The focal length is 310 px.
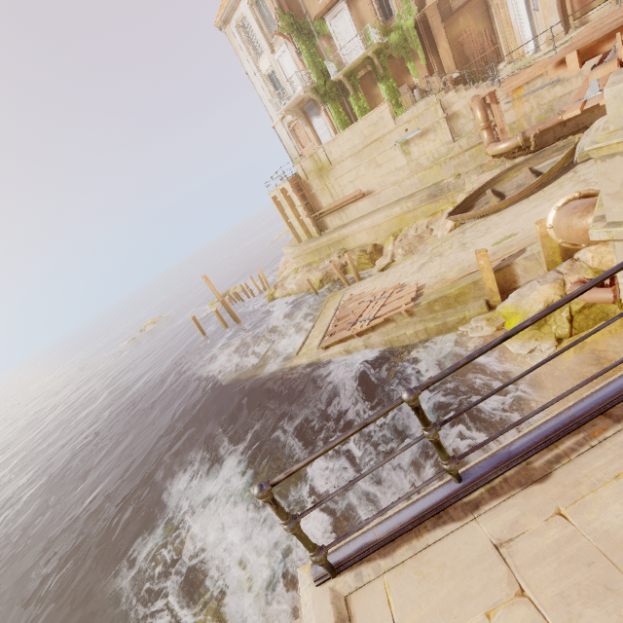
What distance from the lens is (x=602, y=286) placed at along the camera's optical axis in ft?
12.1

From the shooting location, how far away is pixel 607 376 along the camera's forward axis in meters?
7.19

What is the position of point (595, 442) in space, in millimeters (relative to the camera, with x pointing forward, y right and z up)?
(2170, 1977, -912)

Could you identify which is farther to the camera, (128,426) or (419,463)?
(128,426)

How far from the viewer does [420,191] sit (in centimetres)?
2039

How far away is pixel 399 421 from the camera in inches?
408

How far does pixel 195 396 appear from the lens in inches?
867

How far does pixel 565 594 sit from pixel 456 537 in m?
0.60

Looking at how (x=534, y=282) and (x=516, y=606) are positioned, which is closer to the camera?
(x=516, y=606)

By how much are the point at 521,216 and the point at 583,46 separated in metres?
9.12

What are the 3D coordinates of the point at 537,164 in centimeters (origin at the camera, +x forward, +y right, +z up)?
(1352, 982, 636)

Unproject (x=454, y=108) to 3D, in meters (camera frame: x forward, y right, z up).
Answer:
(17.52, 8.02, 11.41)

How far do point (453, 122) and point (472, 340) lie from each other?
14.1 m

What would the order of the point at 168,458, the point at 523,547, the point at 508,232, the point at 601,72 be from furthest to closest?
the point at 168,458
the point at 508,232
the point at 601,72
the point at 523,547

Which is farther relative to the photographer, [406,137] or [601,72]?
[406,137]

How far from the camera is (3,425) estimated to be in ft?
192

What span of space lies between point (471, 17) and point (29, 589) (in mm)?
39622

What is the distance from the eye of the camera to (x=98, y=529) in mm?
14898

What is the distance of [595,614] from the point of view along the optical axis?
1.58m

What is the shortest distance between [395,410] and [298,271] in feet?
56.3

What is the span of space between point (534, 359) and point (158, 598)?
1341 cm

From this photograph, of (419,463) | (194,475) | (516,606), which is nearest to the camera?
(516,606)

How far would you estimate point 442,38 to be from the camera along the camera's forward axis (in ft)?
66.2
